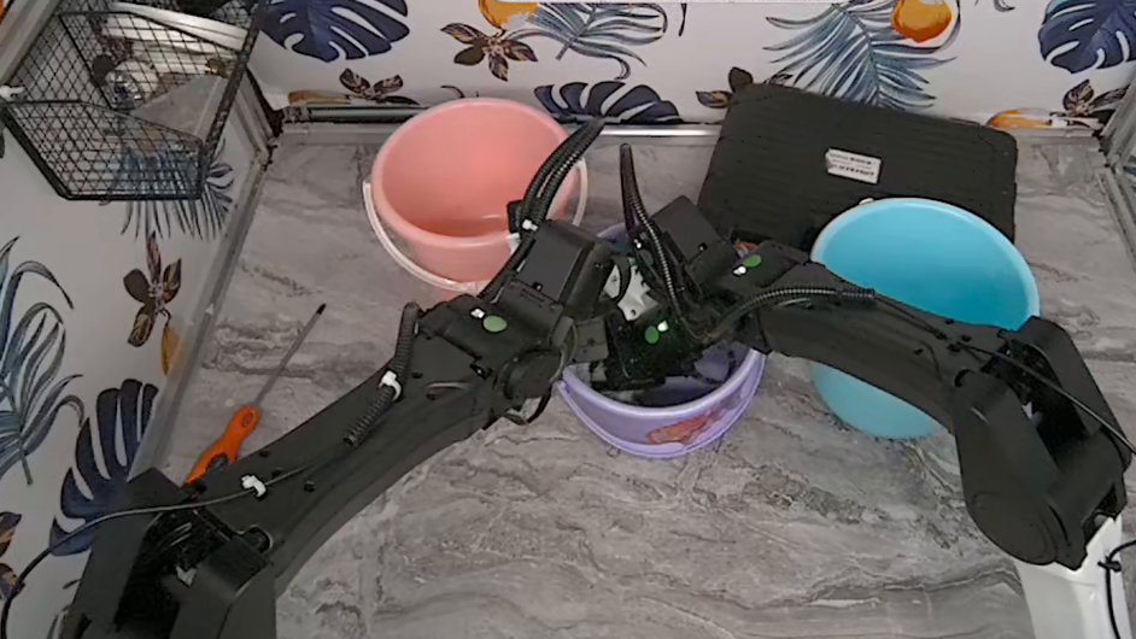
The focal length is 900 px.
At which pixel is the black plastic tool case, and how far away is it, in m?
(795, 160), 1.114 m
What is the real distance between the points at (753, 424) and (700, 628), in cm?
21.9
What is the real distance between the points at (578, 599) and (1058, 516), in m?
0.481
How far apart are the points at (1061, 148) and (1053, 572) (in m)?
0.824
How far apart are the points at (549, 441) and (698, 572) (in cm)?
20.5
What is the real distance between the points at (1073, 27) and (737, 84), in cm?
43.0
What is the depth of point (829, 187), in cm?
109.9
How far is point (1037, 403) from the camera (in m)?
0.590
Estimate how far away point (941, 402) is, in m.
0.553
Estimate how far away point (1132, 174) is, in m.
1.257
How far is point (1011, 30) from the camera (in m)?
1.139
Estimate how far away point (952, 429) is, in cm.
53.7
